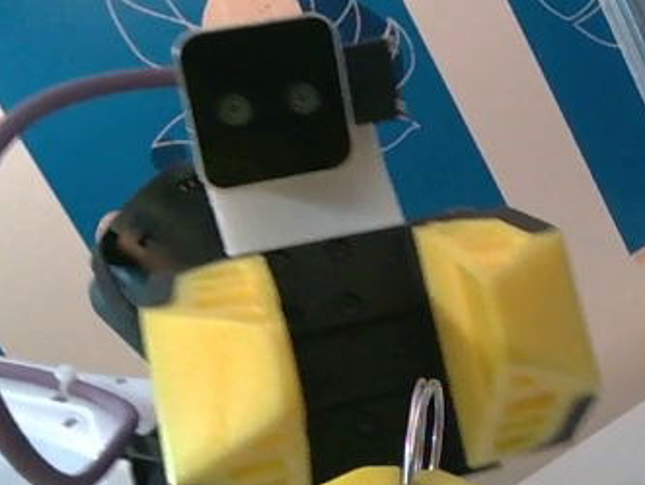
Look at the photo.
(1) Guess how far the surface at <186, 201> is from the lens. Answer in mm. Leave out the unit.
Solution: 282
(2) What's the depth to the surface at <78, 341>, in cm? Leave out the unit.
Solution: 80.7
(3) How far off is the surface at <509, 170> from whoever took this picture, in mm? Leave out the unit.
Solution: 848
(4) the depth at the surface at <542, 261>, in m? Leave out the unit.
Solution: 0.142
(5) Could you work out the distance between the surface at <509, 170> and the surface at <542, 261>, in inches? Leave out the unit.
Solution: 28.8
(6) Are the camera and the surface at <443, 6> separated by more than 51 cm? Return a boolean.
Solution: true
